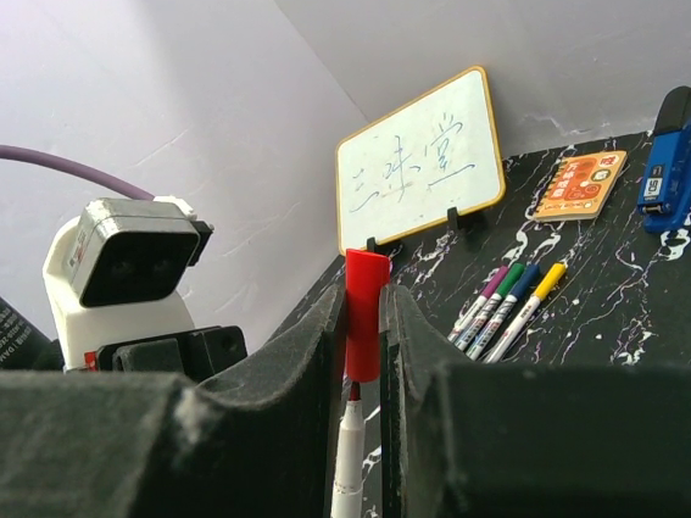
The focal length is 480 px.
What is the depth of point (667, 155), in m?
0.429
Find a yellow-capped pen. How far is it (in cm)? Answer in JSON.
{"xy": [556, 272], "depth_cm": 45.9}
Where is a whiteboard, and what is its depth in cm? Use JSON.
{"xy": [423, 161], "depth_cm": 69.5}
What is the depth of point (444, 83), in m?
0.703
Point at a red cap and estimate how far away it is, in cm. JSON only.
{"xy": [367, 268], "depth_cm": 14.2}
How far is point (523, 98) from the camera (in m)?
0.664
